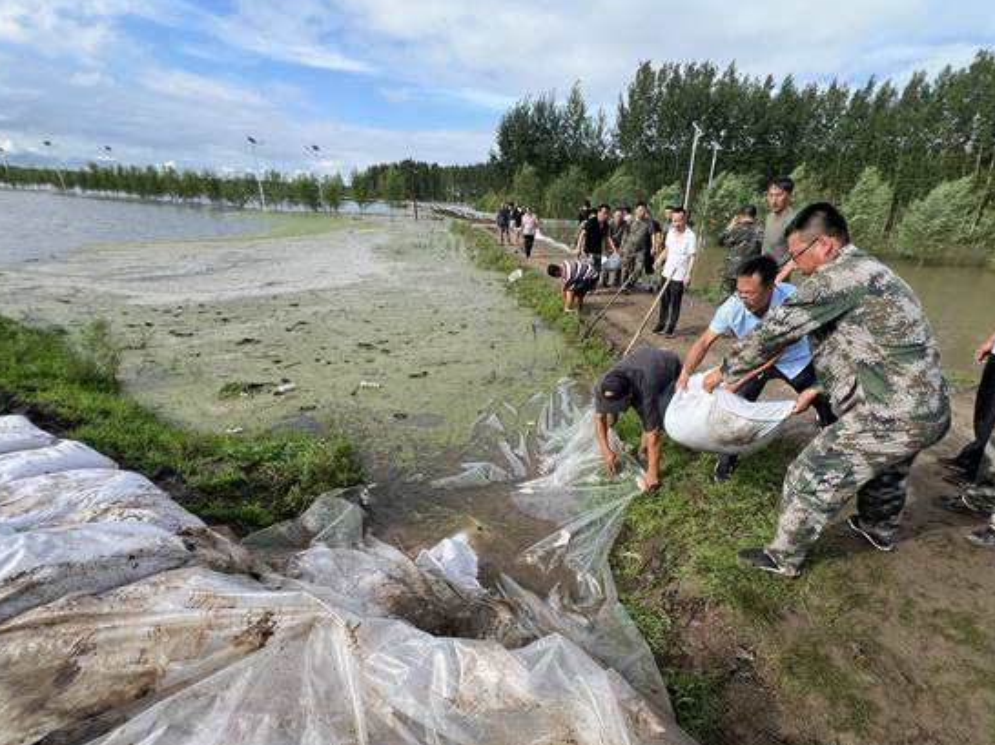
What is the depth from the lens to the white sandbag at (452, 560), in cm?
240.4
